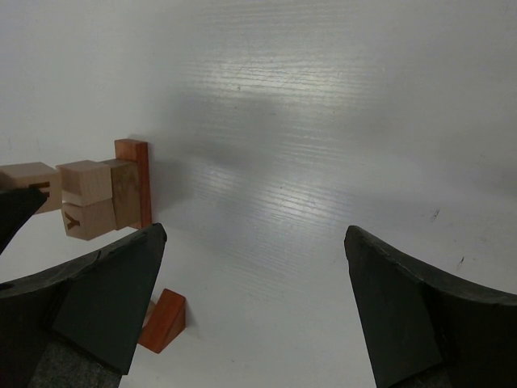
Prompt: Measure the width of the reddish wedge from the image. (Unit: m) Round it.
Response: 0.04

Prompt: How far apart are the lettered block located at (86,218) and the reddish base block located at (145,186) in real space, point to point in m? Round it.
Response: 0.07

